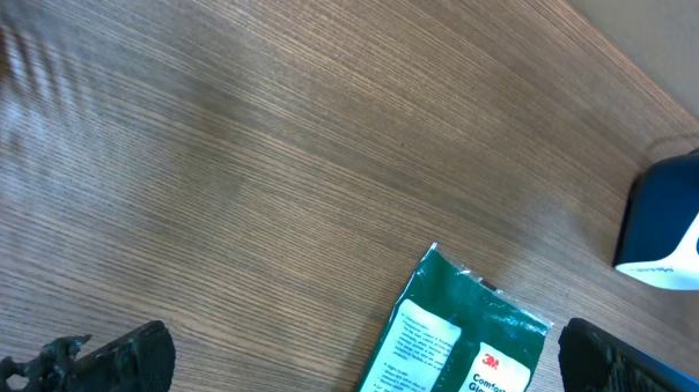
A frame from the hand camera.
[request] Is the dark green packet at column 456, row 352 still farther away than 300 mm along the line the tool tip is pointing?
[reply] No.
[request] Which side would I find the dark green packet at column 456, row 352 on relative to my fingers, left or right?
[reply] Right.
